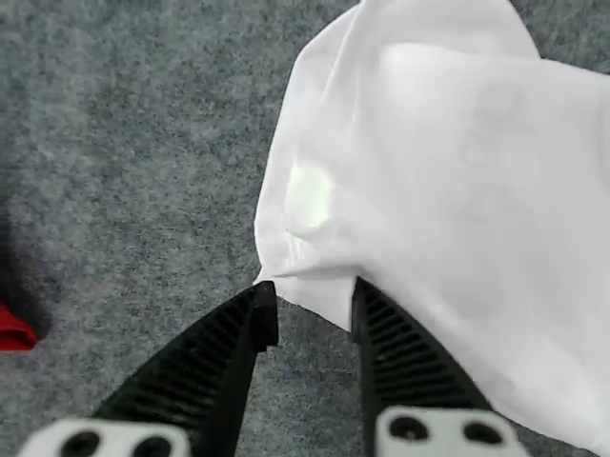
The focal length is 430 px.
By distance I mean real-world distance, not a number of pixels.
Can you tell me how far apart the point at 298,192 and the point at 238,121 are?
33 millimetres

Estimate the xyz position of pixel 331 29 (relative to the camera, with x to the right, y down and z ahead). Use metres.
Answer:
(0.012, -0.062, 0.139)

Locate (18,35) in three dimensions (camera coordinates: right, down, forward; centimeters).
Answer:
(-9.0, -6.1, 14.1)

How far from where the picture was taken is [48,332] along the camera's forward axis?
17.2 centimetres

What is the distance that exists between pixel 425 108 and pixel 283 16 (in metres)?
0.054

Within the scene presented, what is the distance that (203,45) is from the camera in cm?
14.2

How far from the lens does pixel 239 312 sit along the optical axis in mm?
117

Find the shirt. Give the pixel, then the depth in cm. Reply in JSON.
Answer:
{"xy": [448, 162], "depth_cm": 13.9}

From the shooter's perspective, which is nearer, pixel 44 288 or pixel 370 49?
pixel 370 49

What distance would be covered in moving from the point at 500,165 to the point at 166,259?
12.2 centimetres

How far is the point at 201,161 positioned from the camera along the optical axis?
0.503 ft

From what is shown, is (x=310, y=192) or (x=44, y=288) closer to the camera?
(x=310, y=192)

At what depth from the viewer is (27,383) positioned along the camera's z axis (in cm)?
17.9

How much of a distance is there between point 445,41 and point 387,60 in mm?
18

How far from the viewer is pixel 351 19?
0.136 m

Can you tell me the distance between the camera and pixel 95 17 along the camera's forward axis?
5.48 inches

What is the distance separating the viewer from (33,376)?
17.8 centimetres
